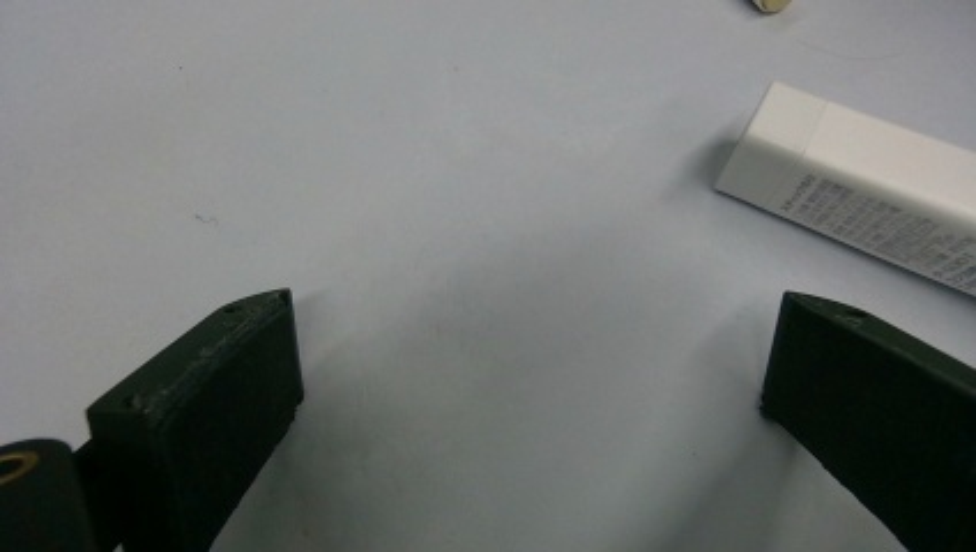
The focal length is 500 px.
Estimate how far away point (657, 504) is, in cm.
9.1
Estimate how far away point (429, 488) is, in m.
0.093
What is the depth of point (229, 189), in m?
0.122
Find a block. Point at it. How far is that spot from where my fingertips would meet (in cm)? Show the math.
Where the fingertips would meet: pixel (530, 309), depth ≈ 11.4 cm
Block: pixel (864, 192), depth ≈ 9.8 cm
Ahead = object depth - fingertip depth = 9.8 - 11.4 = -1.6 cm
Right of the fingertips ≈ 6.5 cm
Down from the fingertips ≈ -2.4 cm
Distance = √(ahead² + right² + down²) = √((-1.6)² + 6.5² + (-2.4)²) = 7.1 cm
